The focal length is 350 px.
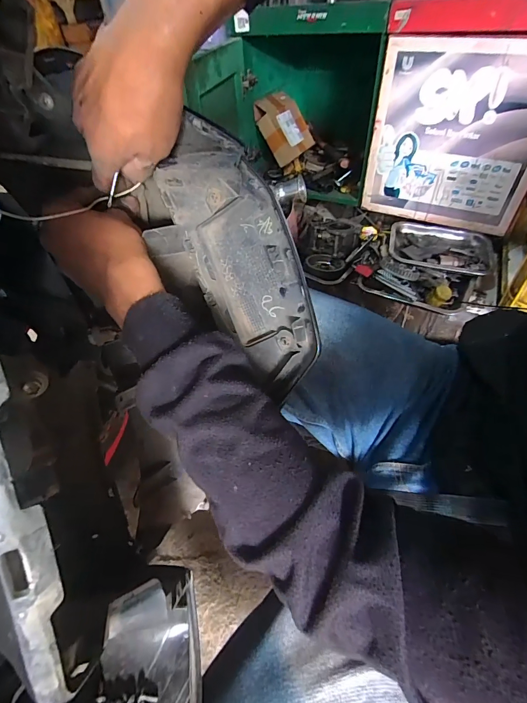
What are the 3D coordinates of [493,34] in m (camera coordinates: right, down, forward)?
(0.465, -0.640, 0.699)

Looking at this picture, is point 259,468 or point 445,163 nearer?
point 259,468

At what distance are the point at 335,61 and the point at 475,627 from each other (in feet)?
4.538

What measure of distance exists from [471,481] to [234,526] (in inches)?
10.59

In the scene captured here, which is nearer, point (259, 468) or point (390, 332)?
point (259, 468)

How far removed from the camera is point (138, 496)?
39.2 cm

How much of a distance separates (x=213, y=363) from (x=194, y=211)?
15.1 centimetres

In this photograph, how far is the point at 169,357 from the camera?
0.219 m

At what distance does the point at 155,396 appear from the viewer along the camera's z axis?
0.761 feet

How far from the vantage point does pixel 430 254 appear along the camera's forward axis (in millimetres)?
875

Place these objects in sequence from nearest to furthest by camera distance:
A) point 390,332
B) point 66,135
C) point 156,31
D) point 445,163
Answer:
point 156,31, point 66,135, point 390,332, point 445,163

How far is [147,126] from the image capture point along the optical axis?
248 mm

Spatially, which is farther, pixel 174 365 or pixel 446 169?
pixel 446 169

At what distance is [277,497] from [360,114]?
1.465 metres

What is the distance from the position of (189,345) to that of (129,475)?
60.4 centimetres

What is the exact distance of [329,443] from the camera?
44.7 centimetres

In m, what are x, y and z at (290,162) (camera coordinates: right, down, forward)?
(0.089, -0.634, 1.159)

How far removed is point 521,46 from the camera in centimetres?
68.4

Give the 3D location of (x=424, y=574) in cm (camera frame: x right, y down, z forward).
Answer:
(7.5, 10.4, 16.2)

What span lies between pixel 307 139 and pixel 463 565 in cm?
131.7

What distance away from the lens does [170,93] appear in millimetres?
235

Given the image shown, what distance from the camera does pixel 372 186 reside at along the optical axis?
0.991 meters

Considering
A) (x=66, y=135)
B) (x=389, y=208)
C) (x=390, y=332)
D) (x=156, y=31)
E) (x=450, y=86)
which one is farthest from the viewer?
(x=389, y=208)
